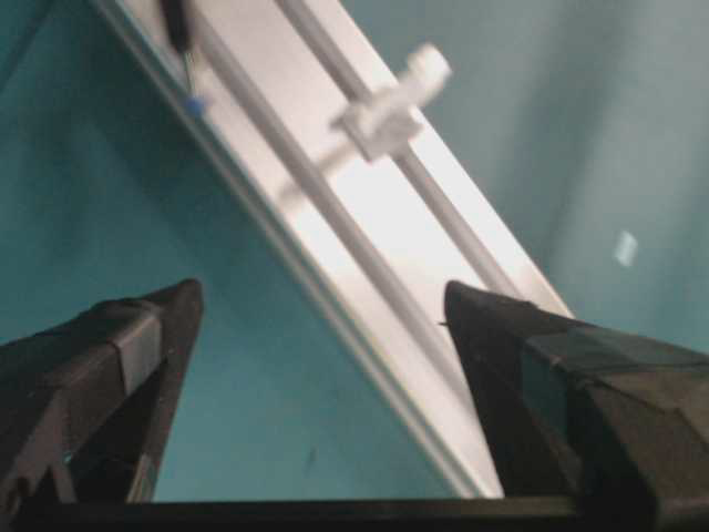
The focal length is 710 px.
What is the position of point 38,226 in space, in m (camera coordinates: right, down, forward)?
(-0.093, -0.010, 0.216)

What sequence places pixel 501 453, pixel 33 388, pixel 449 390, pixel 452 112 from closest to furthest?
pixel 33 388, pixel 501 453, pixel 449 390, pixel 452 112

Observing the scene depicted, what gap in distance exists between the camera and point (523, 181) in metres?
0.264

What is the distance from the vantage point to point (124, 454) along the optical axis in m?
0.126

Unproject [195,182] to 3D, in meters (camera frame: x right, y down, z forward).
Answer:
(-0.047, -0.025, 0.230)

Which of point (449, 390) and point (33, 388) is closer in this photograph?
point (33, 388)

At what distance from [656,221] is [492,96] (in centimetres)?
7.9

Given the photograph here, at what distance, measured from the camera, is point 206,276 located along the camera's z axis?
0.737 feet

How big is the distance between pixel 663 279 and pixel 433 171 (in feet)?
0.376

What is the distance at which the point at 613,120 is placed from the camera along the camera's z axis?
0.277 meters

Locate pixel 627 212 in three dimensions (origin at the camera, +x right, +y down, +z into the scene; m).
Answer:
(0.109, -0.018, 0.269)

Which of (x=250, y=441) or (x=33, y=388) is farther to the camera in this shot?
(x=250, y=441)

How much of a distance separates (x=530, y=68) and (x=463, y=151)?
0.047 meters

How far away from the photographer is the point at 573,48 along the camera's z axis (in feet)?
0.919

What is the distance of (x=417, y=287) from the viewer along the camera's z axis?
0.205 metres

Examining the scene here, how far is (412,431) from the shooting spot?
219 millimetres

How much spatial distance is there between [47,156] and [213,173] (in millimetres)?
51

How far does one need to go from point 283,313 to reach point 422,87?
0.280ft

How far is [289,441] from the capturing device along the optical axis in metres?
0.221

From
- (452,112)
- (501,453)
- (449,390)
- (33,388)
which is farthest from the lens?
(452,112)

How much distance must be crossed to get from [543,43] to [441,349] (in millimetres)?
143

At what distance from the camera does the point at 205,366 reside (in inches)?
8.62

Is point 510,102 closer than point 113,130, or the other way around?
point 113,130
